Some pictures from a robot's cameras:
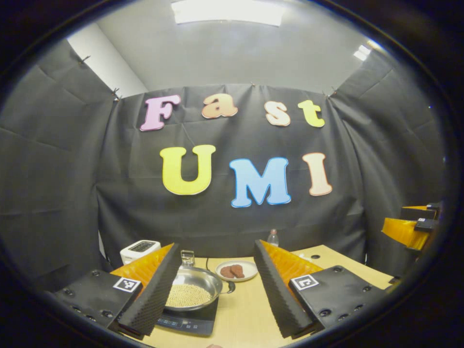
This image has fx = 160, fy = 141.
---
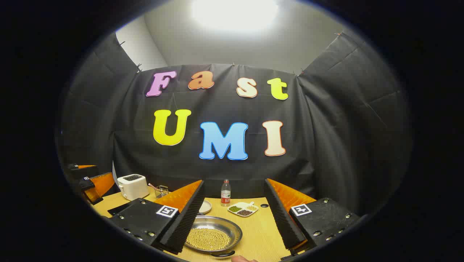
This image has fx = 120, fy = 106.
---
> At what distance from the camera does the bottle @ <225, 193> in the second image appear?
About 63.0cm
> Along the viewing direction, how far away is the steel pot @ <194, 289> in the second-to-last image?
About 41.8cm
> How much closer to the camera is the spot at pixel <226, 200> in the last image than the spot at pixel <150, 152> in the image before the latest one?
29.3cm
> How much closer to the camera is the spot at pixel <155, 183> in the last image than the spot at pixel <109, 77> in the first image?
35.2cm
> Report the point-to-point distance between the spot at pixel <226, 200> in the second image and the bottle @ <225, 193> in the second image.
About 6.6cm
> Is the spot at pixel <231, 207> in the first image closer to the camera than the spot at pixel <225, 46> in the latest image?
Yes
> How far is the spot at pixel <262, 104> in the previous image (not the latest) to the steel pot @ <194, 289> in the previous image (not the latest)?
About 130.3cm
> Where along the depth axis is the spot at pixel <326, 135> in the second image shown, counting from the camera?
About 63.5cm
